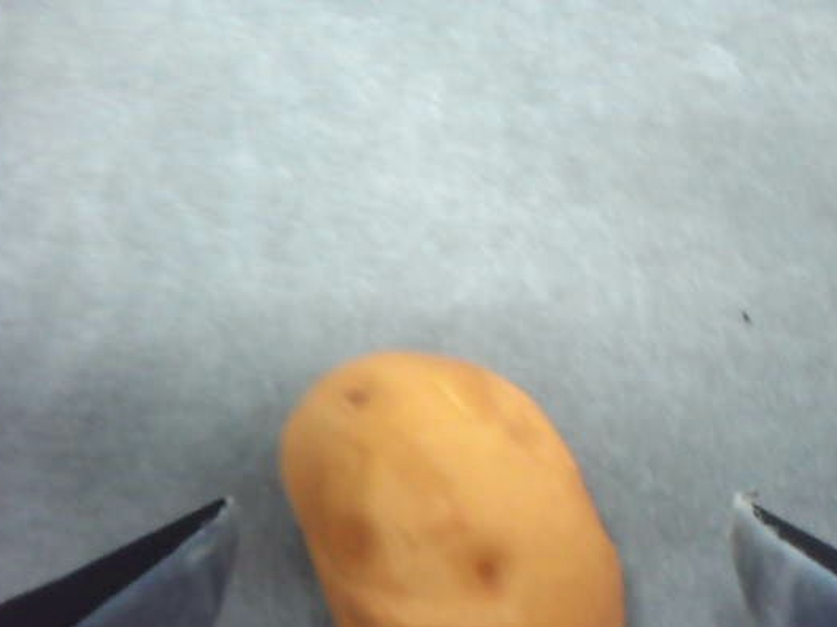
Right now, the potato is 1 centimeter from the gripper tips.
